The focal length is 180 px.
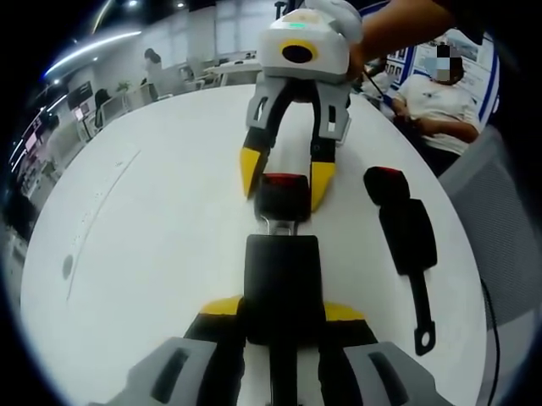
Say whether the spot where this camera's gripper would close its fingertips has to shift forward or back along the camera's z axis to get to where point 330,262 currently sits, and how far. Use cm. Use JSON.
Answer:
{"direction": "forward", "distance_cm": 3.7}

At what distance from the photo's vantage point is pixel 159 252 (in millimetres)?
151

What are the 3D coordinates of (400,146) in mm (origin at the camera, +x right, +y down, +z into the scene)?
(261, -148, 293)

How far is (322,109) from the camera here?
14.6 centimetres

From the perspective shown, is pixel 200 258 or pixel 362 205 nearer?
pixel 200 258

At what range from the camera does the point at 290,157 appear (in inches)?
9.40

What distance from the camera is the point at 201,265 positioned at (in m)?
0.147

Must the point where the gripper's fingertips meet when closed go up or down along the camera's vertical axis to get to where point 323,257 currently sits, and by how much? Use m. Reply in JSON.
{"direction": "up", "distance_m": 0.022}

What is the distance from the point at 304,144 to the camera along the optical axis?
0.262 metres

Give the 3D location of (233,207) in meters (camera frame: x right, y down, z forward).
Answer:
(-0.047, -0.009, 0.185)

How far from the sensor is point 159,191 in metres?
0.200

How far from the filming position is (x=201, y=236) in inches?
6.45

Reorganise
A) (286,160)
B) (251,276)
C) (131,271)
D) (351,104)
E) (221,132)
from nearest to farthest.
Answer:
(251,276)
(131,271)
(286,160)
(221,132)
(351,104)

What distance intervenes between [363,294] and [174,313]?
0.166 metres

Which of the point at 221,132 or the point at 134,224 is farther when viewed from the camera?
the point at 221,132

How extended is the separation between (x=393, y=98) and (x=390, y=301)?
1277 mm

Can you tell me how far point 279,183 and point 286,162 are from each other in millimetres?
82

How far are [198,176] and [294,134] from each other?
0.172m

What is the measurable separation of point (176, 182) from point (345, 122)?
21.4 cm

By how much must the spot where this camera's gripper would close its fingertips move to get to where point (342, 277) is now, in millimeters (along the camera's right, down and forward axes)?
(53, -5, 28)

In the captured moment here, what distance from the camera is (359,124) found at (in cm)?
33.1

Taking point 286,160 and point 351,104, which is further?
point 351,104

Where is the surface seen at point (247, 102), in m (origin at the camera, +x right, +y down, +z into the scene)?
(-0.076, -0.289, 0.384)

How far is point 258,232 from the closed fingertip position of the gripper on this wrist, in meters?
0.072

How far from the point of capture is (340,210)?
0.613 feet

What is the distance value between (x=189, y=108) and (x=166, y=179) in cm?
31.7

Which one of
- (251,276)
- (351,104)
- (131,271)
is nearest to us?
(251,276)
